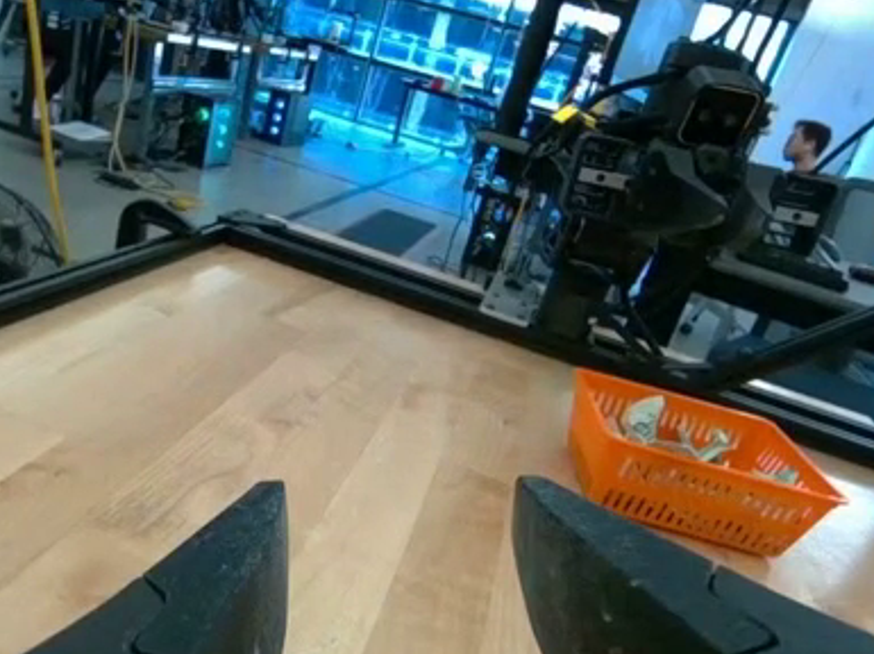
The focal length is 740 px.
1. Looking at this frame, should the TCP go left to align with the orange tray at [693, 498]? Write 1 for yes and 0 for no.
0
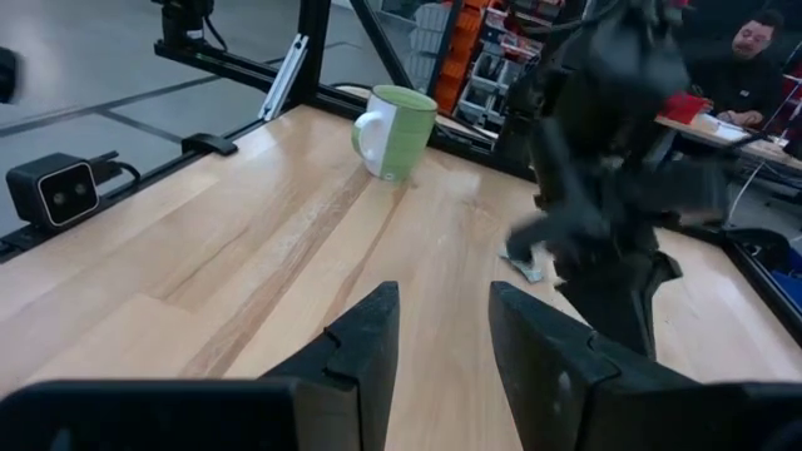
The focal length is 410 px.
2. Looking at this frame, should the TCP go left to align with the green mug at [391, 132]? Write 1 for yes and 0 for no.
1
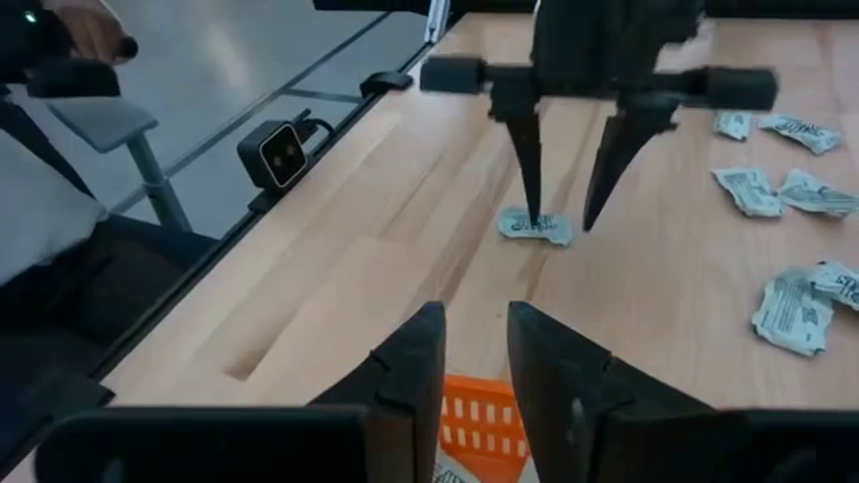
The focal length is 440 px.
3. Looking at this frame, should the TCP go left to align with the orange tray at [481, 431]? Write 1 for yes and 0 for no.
0
